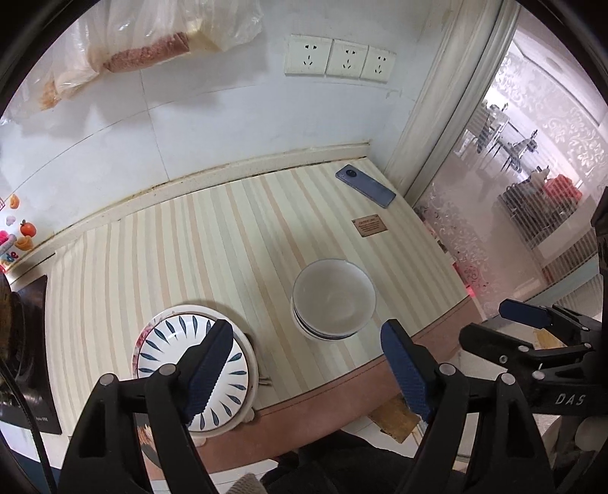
Q: ok so the striped table @ column 198, row 251 and the point at column 443, row 409, which one is further away from the camera in this shot
Format: JSON
A: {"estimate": "striped table @ column 198, row 251"}
Q: Of the point at column 453, row 114 and the point at column 301, row 385, which lies nearer to the camera? Format: JSON
A: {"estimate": "point at column 301, row 385"}
Q: Please tell me the depth of the point at column 446, row 269 as seen from the camera. [cm] Format: JSON
A: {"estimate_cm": 47.9}
